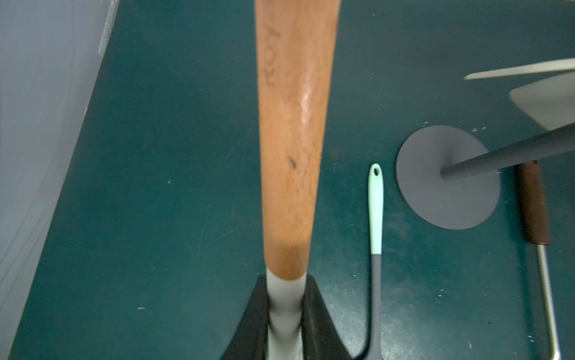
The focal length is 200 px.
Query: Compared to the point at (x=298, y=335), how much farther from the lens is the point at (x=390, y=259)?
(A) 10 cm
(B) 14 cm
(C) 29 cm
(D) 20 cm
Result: D
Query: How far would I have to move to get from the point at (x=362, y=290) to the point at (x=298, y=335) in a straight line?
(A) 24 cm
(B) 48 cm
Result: A
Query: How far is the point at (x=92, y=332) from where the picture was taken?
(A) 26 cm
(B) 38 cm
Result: A
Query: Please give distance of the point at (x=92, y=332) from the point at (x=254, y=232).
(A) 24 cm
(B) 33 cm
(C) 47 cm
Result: A
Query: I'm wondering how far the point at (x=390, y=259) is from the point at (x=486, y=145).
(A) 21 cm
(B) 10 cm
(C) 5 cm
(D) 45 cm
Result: A
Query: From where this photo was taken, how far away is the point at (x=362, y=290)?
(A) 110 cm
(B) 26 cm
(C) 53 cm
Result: B
